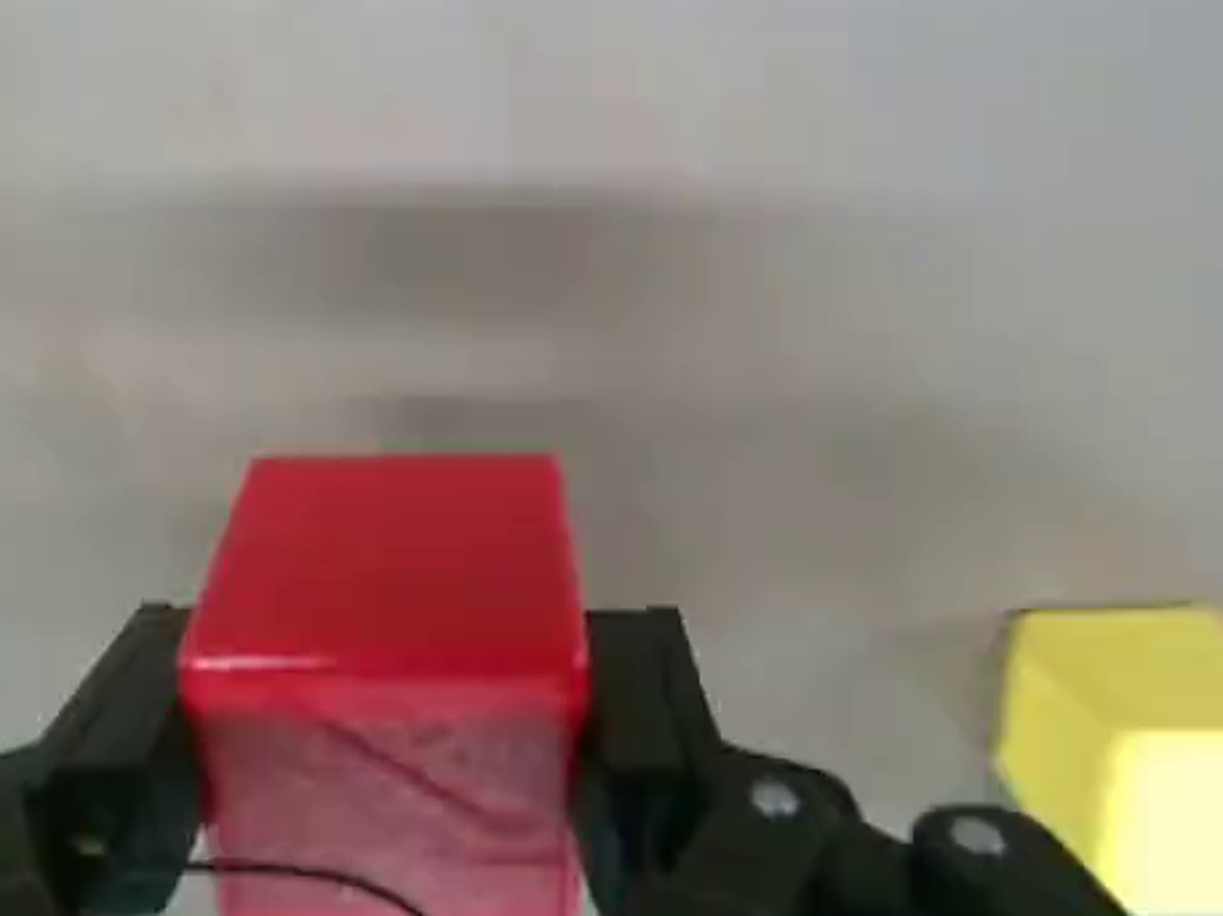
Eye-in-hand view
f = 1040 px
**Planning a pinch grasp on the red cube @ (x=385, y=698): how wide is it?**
~4.5 centimetres

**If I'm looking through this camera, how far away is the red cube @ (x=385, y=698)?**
~11.4 centimetres

